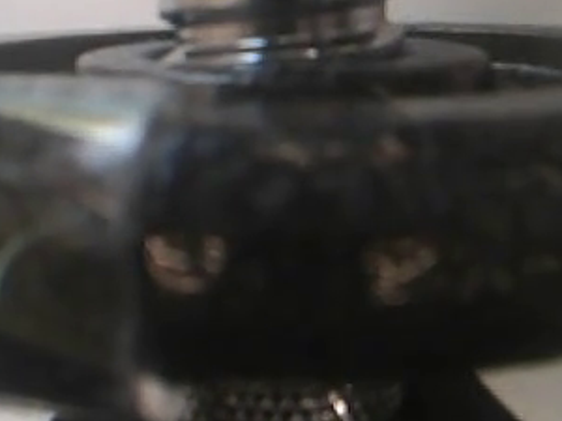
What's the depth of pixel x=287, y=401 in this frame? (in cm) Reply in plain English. The camera sees pixel x=287, y=401 at a depth of 8.6 cm.
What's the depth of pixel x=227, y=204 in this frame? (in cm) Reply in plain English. The camera sees pixel x=227, y=204 at a depth of 7.6 cm.
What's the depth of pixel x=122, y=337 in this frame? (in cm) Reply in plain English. The camera sees pixel x=122, y=337 at a depth of 8.3 cm.
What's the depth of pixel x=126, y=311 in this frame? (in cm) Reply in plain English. The camera sees pixel x=126, y=311 at a depth of 8.2 cm.
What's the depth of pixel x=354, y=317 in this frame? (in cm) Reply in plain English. The camera sees pixel x=354, y=317 at a depth of 8.0 cm.
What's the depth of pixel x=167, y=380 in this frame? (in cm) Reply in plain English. The camera sees pixel x=167, y=380 at a depth of 8.4 cm.
